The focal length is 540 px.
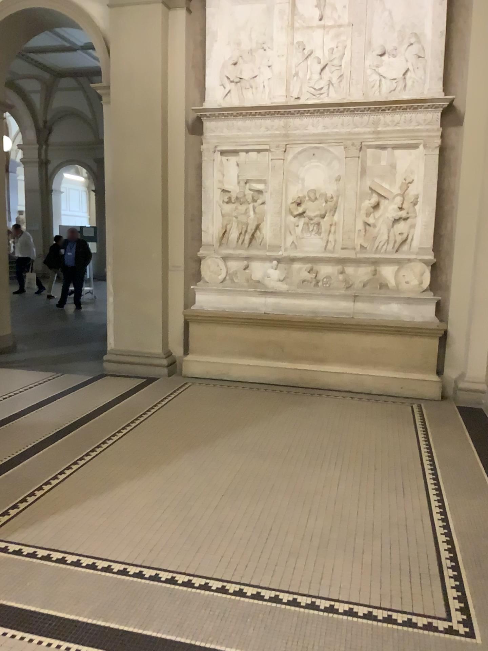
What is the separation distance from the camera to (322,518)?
3.04 metres

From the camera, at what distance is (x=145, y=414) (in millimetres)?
4668

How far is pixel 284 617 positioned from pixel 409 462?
1.87m

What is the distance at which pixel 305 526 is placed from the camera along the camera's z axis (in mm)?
2955

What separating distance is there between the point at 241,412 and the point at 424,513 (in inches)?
80.6

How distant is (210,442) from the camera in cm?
413

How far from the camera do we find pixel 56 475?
3473mm

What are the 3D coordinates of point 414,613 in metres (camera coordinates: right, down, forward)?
(0.71, 1.21, 2.28)

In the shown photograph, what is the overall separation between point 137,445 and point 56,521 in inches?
44.1

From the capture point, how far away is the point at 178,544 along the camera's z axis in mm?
2754

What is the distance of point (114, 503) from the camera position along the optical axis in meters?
3.14

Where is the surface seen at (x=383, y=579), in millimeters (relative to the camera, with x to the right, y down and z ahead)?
(638, 1178, 2502)

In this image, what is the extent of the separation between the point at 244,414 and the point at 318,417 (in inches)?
25.4

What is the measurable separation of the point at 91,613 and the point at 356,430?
271cm

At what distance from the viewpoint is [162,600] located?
7.65 feet

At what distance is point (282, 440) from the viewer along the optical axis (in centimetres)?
422

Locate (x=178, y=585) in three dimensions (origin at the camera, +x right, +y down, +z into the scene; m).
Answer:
(-0.30, 1.17, 2.44)
